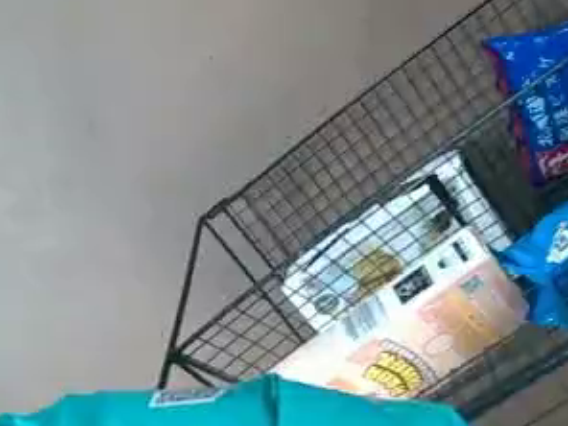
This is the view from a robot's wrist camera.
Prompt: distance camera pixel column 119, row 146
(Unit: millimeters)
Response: 599

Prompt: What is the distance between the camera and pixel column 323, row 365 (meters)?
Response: 0.392

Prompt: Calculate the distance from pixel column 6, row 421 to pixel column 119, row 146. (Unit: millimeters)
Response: 432

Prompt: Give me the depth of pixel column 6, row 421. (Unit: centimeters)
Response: 18.3

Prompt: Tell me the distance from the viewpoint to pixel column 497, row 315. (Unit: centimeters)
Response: 39.5

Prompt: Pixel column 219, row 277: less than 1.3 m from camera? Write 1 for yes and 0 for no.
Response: 1

